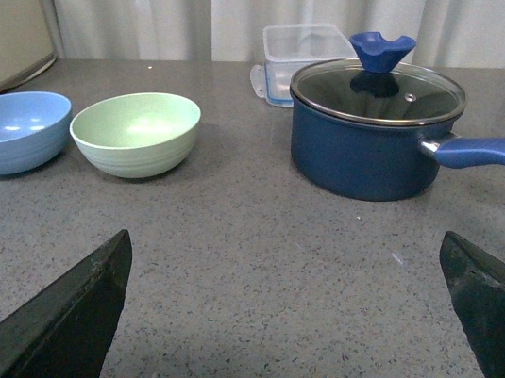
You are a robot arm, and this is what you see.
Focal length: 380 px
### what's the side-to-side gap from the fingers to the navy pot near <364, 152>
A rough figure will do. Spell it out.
right: ninety-two millimetres

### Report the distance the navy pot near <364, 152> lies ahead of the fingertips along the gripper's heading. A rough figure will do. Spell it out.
two hundred six millimetres

